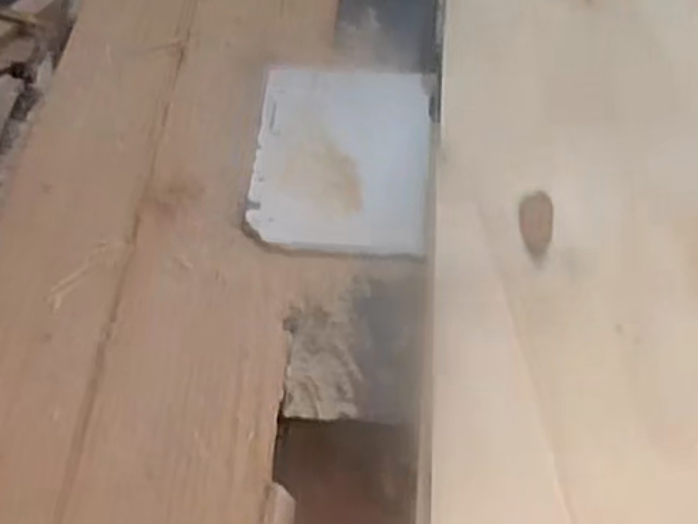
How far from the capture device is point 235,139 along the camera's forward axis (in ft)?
2.227

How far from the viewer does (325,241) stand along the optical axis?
632mm

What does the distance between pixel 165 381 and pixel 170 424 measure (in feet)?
0.096

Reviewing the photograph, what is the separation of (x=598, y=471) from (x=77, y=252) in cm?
37.0

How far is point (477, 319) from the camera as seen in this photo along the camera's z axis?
22.00 inches

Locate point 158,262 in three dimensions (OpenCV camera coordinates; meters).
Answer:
(-0.130, 0.000, 0.623)

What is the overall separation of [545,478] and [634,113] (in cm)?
27.6

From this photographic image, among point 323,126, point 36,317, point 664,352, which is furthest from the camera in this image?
point 323,126

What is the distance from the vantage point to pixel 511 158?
0.626 metres

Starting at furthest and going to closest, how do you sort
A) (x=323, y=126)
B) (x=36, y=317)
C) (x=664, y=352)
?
(x=323, y=126) → (x=36, y=317) → (x=664, y=352)

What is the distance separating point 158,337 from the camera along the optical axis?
591 mm

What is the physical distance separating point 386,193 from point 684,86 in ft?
0.730

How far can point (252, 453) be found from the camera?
1.794 ft

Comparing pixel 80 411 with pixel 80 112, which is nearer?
pixel 80 411

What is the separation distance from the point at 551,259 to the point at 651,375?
3.82 inches

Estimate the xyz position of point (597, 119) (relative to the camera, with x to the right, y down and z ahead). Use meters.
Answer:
(0.173, -0.099, 0.637)

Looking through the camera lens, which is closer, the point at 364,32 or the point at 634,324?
the point at 634,324

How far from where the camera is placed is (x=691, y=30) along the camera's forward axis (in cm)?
67.0

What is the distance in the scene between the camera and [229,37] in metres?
0.747

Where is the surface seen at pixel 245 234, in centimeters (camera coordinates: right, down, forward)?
(-7.2, -1.9, 63.3)

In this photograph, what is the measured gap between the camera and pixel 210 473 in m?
0.544

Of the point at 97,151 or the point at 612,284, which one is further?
the point at 97,151

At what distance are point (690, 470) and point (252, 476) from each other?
0.808ft
